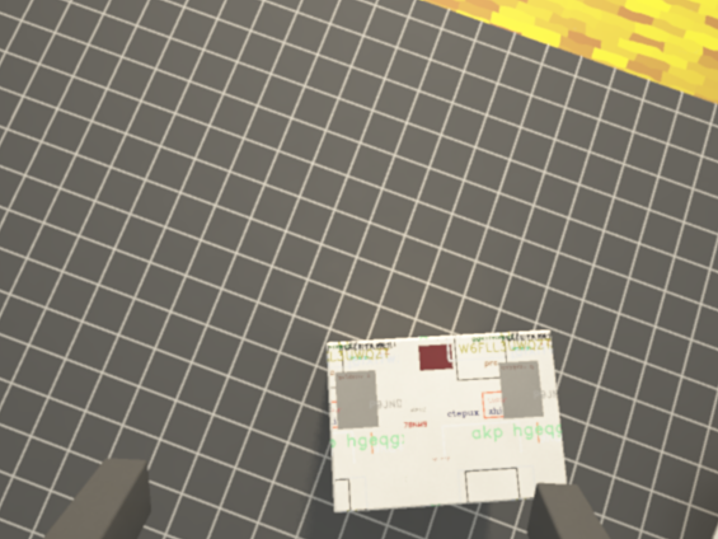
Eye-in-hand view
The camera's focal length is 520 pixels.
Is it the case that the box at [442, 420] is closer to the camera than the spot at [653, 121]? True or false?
True

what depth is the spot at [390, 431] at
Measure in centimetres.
19.2 centimetres

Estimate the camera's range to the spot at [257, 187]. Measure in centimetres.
30.5 centimetres

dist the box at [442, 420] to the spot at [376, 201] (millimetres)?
149 millimetres

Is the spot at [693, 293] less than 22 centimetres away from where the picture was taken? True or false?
False

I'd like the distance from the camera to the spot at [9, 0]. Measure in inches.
12.5 inches

